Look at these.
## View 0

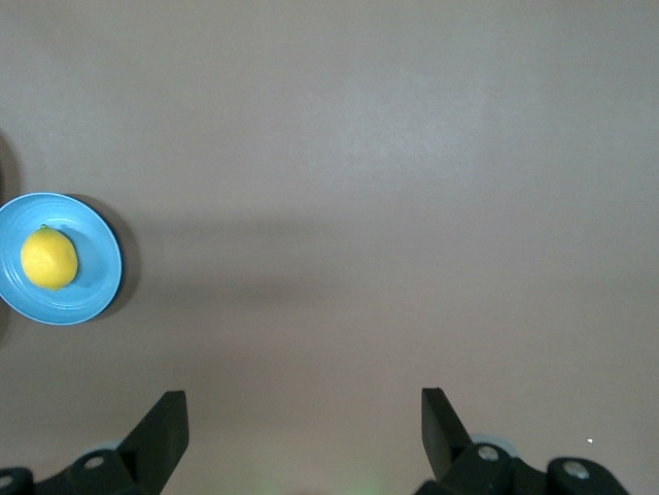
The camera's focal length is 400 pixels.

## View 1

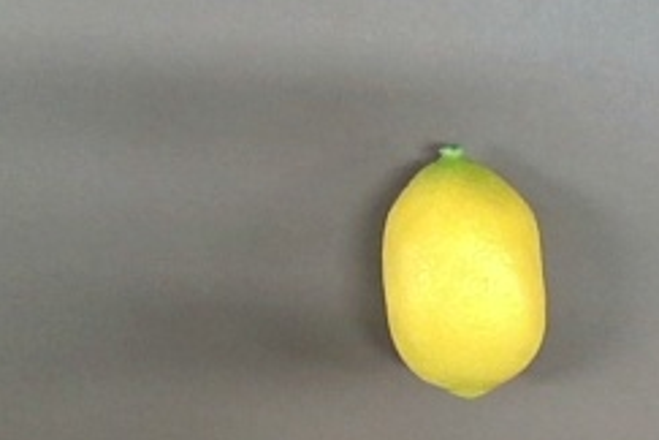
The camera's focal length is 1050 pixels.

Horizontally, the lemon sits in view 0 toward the left.
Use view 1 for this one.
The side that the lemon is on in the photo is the right.
